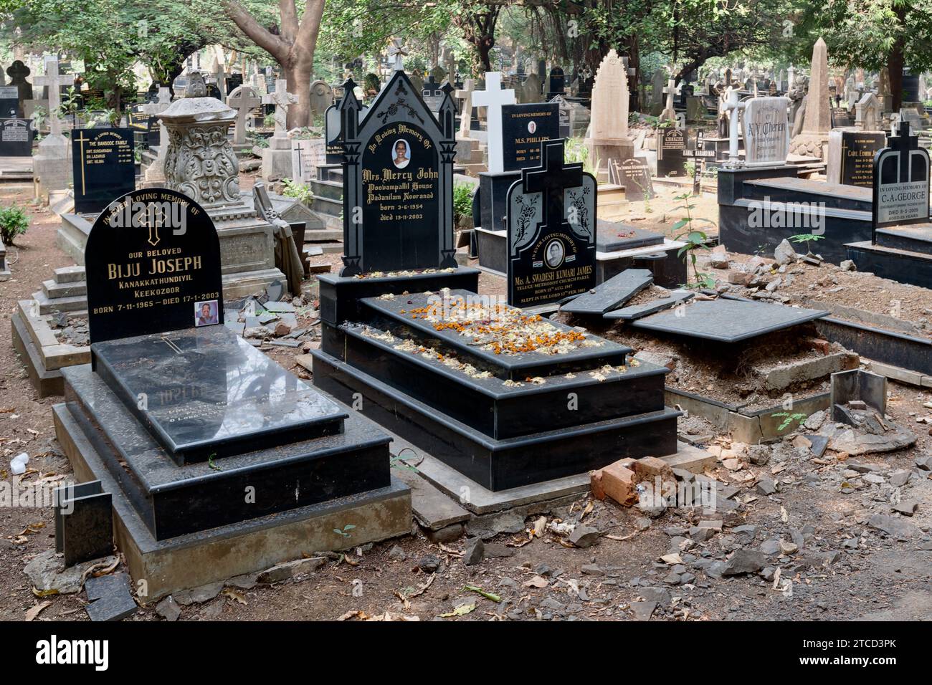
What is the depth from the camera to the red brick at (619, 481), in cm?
566.4
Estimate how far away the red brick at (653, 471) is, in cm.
574.6
